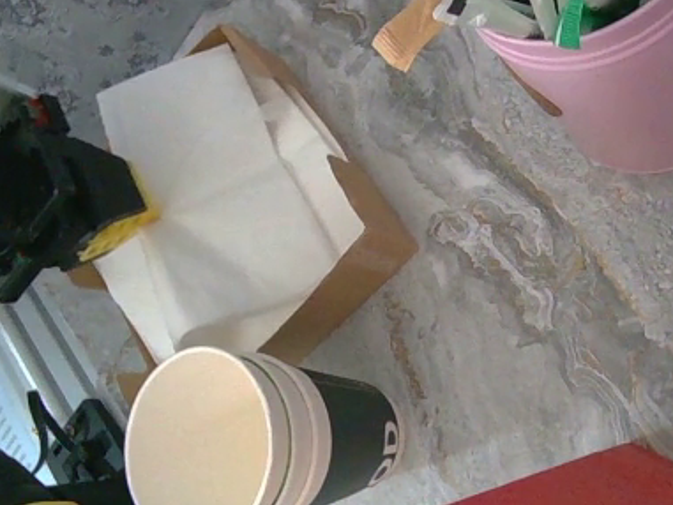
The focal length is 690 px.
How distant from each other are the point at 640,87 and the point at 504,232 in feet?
0.491

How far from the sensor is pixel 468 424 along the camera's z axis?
0.391 m

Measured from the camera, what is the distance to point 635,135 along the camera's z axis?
0.312 m

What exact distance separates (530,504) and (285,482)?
14.7cm

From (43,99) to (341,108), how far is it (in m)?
0.192

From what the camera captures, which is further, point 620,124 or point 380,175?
point 380,175

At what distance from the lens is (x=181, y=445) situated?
32.6 centimetres

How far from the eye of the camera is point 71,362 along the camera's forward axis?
0.603 metres

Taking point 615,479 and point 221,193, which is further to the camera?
point 221,193

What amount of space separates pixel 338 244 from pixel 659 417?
0.699ft

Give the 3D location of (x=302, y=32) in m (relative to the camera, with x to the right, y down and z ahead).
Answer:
(-0.024, -0.164, 0.526)

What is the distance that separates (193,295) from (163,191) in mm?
77

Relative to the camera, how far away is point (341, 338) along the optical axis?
1.487 ft

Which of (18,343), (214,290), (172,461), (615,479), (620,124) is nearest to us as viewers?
(615,479)

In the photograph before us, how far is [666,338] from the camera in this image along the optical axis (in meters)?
0.338

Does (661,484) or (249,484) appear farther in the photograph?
(249,484)

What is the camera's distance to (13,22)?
1.905ft

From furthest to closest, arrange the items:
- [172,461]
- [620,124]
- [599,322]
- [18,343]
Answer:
[18,343]
[599,322]
[172,461]
[620,124]

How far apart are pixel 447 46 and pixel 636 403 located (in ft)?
0.832

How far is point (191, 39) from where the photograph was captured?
602mm

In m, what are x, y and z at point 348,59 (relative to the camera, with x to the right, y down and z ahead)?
(0.010, -0.137, 0.496)

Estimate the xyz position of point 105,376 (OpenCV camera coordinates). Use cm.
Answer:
(-18.4, 10.1, 57.7)

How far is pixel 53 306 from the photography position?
0.631m
